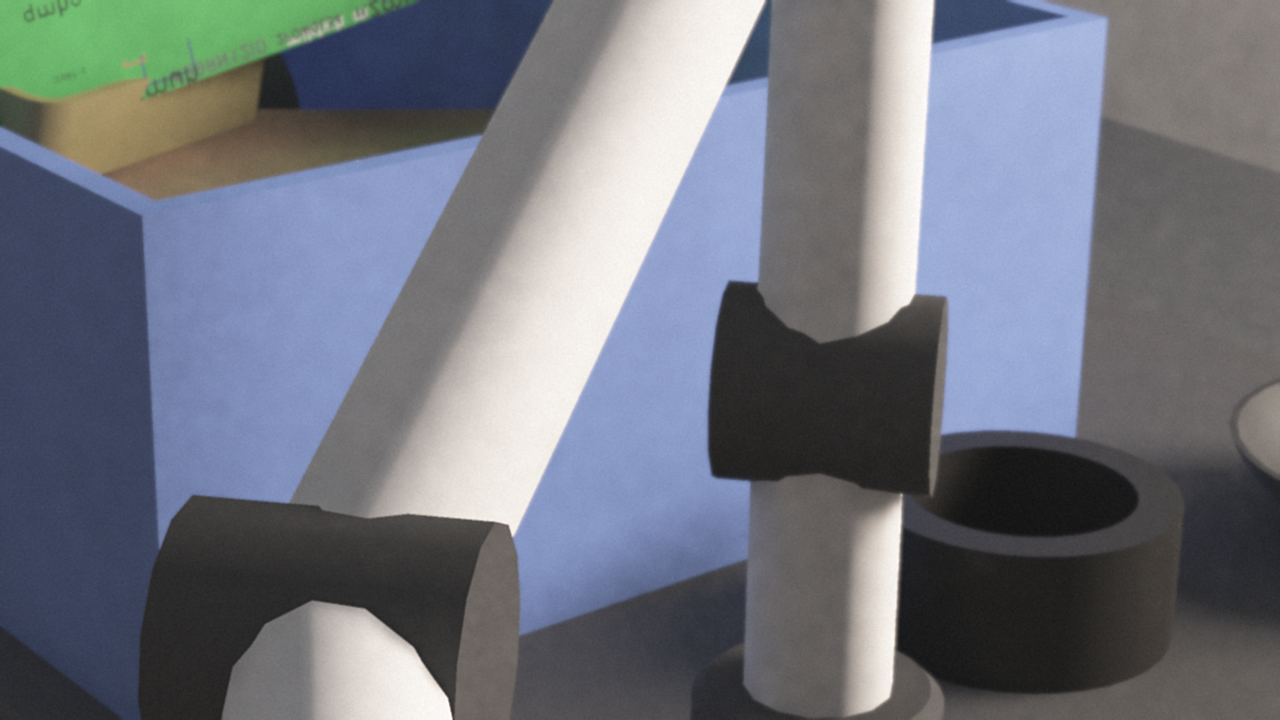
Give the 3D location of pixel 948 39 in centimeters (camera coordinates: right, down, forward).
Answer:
(11.9, -12.3, 106.3)

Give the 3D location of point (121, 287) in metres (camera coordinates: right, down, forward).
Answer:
(-0.149, -0.021, 0.792)

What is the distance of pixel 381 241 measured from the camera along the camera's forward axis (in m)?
0.83

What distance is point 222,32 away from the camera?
3.810 feet

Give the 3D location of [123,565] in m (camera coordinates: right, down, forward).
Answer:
(-0.155, 0.062, 0.830)

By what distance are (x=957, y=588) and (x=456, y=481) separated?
361mm

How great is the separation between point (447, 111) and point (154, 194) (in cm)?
17.1

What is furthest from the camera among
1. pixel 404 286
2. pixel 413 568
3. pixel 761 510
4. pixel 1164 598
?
pixel 1164 598

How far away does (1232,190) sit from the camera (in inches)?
161.75

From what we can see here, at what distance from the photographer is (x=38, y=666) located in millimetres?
885

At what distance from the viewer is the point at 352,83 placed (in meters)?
1.40

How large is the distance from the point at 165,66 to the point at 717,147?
0.33m

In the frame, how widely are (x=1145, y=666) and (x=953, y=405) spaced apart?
0.516 feet

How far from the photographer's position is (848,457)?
2.468 feet

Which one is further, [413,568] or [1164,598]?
[1164,598]

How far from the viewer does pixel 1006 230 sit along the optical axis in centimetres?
100.9

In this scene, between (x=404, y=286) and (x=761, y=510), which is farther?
(x=761, y=510)

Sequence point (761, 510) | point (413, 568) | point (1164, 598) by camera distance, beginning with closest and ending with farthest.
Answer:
point (413, 568) < point (761, 510) < point (1164, 598)

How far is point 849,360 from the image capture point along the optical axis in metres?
0.75

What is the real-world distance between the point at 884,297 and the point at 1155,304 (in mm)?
2939

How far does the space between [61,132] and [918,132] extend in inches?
18.67

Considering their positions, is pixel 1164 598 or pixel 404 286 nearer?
pixel 404 286

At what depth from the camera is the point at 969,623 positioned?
0.87m
